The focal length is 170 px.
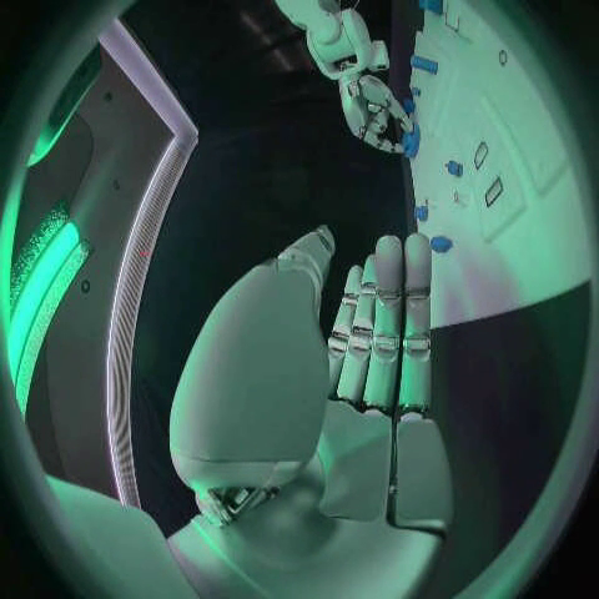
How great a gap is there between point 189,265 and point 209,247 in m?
0.18

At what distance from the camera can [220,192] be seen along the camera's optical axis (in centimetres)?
91.5

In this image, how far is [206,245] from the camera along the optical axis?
0.87m

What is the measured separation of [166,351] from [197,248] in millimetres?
572

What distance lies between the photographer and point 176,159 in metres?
1.13

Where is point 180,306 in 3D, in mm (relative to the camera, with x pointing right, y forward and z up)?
(-744, 861, -41)

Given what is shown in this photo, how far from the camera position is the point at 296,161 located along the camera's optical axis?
0.77 metres

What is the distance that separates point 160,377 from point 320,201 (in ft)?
4.31

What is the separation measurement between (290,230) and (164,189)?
4.350ft

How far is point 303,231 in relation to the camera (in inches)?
27.32

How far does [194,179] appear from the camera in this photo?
106.9cm

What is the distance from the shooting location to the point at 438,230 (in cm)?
19.2

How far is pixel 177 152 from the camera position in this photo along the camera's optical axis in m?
1.13

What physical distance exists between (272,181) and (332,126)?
434 millimetres

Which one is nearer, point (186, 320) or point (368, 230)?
point (368, 230)

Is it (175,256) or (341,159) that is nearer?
(341,159)

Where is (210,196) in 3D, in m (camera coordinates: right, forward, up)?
(-0.615, 0.942, 0.541)

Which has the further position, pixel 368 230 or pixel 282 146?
pixel 282 146

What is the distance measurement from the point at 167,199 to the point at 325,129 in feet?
4.42

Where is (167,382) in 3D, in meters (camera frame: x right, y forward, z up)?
(-0.878, 0.827, -0.442)

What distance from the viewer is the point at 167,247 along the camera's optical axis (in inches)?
39.49
